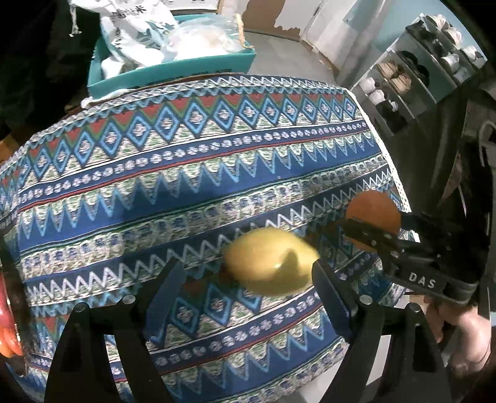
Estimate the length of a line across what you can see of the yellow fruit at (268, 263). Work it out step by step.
Real span ≈ 5.8 cm
Edges: (260, 294), (279, 229)
Span in the image = √((279 − 260)² + (294 − 229)²) = 68 px
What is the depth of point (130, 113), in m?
0.179
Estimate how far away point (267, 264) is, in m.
0.145
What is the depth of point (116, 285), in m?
0.143
